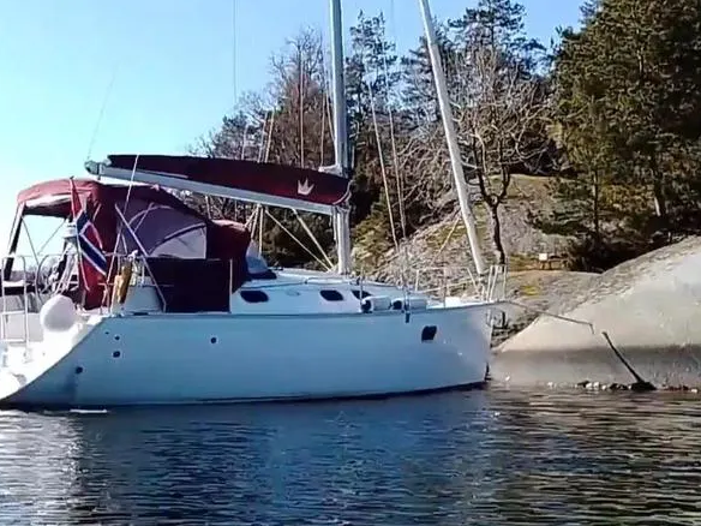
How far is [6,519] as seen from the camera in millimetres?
10976

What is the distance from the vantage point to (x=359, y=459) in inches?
593

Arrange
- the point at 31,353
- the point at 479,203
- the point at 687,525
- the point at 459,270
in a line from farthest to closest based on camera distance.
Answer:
the point at 479,203 > the point at 459,270 > the point at 31,353 > the point at 687,525

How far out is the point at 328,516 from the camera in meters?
11.1

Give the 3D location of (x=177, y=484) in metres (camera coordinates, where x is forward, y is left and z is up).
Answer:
(12.97, 1.73, -2.21)

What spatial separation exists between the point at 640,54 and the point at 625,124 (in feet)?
9.16

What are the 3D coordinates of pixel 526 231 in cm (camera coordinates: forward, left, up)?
(4629, -606, 111)

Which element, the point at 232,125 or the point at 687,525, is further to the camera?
the point at 232,125

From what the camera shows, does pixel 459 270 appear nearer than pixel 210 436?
No

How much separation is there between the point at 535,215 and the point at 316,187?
64.6 ft

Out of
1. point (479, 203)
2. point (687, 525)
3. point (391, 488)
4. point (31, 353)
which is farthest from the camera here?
point (479, 203)

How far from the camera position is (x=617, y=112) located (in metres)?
40.3

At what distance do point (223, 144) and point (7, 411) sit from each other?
4147 cm

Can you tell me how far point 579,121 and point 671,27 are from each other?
13.7 ft

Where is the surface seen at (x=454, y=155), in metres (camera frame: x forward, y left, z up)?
(28.34, -2.20, 2.30)

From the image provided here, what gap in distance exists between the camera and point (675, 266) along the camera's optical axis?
27.7 metres

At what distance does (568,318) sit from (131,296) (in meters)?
10.6

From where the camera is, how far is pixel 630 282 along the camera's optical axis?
28192mm

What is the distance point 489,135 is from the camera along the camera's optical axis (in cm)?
5078

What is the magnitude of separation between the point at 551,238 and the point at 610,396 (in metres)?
19.0

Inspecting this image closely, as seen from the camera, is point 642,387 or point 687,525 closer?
point 687,525

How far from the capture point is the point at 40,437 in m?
17.8

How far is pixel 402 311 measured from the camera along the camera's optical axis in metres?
24.7
